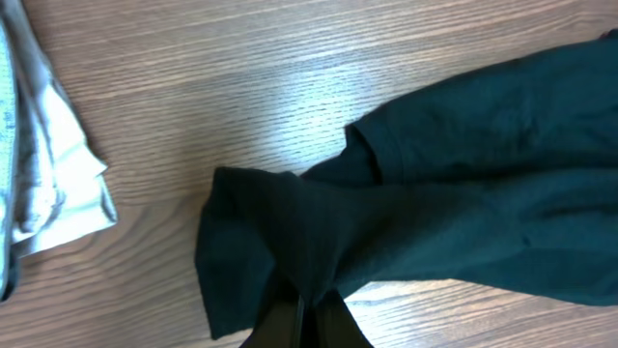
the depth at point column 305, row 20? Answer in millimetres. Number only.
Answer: 260
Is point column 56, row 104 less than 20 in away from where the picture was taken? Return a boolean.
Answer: True
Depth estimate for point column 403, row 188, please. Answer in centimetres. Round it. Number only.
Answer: 27
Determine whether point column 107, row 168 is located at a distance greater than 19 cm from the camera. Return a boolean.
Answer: True
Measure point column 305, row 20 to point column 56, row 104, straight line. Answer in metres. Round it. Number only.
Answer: 0.20
